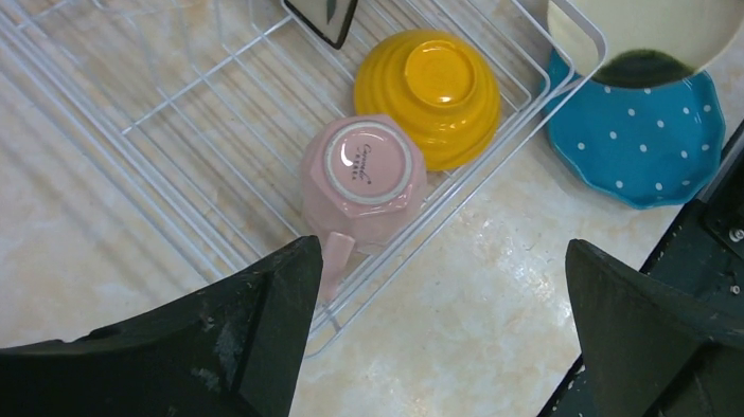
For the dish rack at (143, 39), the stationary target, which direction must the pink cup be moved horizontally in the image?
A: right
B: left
B
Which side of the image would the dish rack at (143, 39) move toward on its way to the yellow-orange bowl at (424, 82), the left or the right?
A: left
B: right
B
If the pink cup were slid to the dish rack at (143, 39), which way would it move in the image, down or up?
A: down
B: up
B
